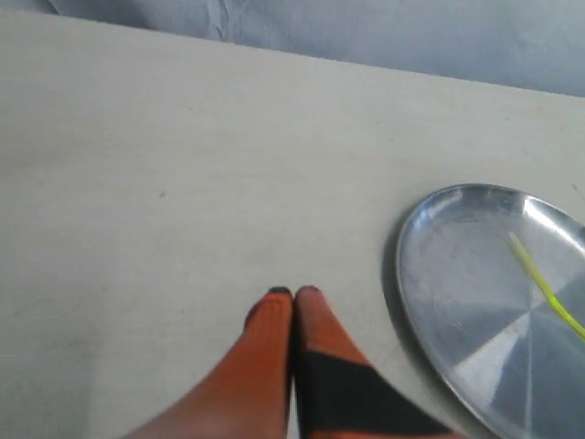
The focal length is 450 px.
**Is the stick at (547, 291) farther from the camera than the spot at pixel (381, 114), or is it the other way around?**
The spot at pixel (381, 114)

**How far is the plate at (457, 275) from me, looking through this camera, in cm? No need to be exact.**
40 centimeters

**Of the spot at pixel (443, 388) and the spot at pixel (249, 392), which sits deeper in the scene?**
The spot at pixel (443, 388)

**Report the point-to-point distance between the stick at (547, 291) and the plate at (457, 275). Use cm. No need to be exact.**
9 centimeters

**The spot at pixel (546, 225) is how far from the camera, in cm? No need to be exact.**
45 centimeters

**Assess if the spot at pixel (165, 149) is at a larger distance from the camera than the spot at pixel (312, 111). True or false?**
False

**what is distance of the spot at pixel (263, 60) to the camera
Use cm. No need to be exact.**
53 centimeters

**Please compute the straight-line distance between the spot at pixel (443, 388) and the spot at pixel (381, 114). Use cm. No need to be exact.**
30 centimeters

